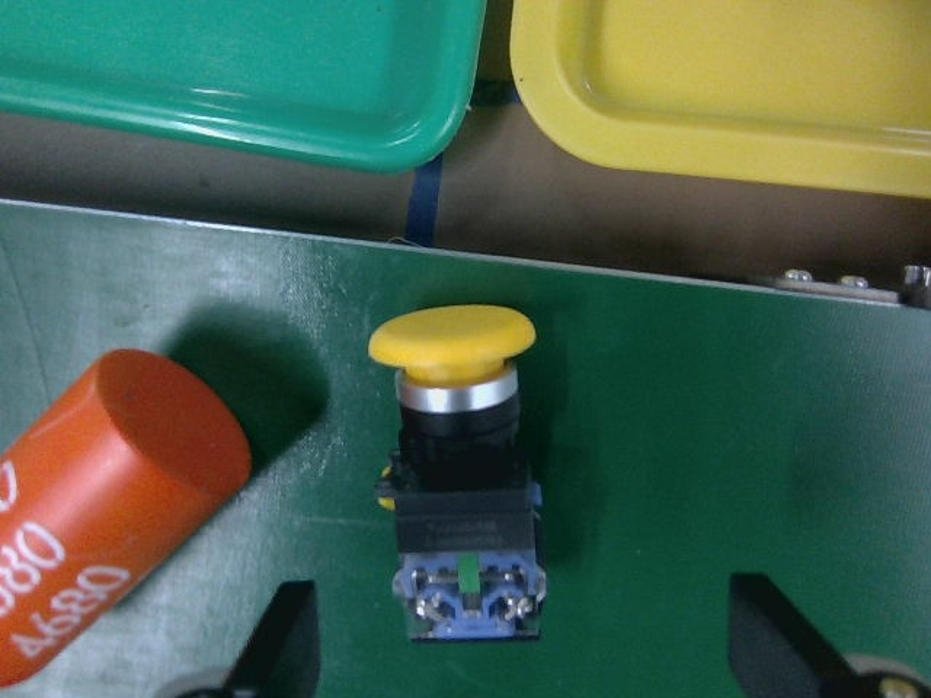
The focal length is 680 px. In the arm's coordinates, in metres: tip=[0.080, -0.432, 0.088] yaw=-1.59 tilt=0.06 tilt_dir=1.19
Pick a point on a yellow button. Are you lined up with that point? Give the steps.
Yellow button: pixel (451, 345)
Going straight down, the gripper lands at: (518, 592)
Gap right in the picture ≈ -0.014 m
Gap up in the picture ≈ 0.060 m
Picture right, in the arm's axes = (cos(yaw), sin(yaw)) = (cos(-1.59), sin(-1.59)) = (-0.019, -1.000)
Picture up, in the arm's axes = (-sin(yaw), cos(yaw)) = (1.000, -0.019)
Move = gap right × picture right + gap up × picture up = -0.014 × (-0.019, -1.000) + 0.060 × (1.000, -0.019) = (0.060, 0.013) m
Goal = tip + move = (0.080, -0.432) + (0.060, 0.013) = (0.140, -0.419) m
Length of the move = √(0.060² + 0.013²) = 0.061 m
Lined up (within 0.02 m)? 0.061 ≥ 0.02, so no
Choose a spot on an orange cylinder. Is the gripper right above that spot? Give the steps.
Orange cylinder: pixel (137, 454)
Going straight down, the gripper lands at: (518, 592)
Gap right in the picture ≈ -0.084 m
Gap up in the picture ≈ 0.037 m
Picture right, in the arm's axes = (cos(yaw), sin(yaw)) = (cos(-1.59), sin(-1.59)) = (-0.019, -1.000)
Picture up, in the arm's axes = (-sin(yaw), cos(yaw)) = (1.000, -0.019)
Move = gap right × picture right + gap up × picture up = -0.084 × (-0.019, -1.000) + 0.037 × (1.000, -0.019) = (0.039, 0.083) m
Goal = tip + move = (0.080, -0.432) + (0.039, 0.083) = (0.119, -0.349) m
Length of the move = √(0.039² + 0.083²) = 0.092 m
Lined up (within 0.02 m)? 0.092 ≥ 0.02, so no
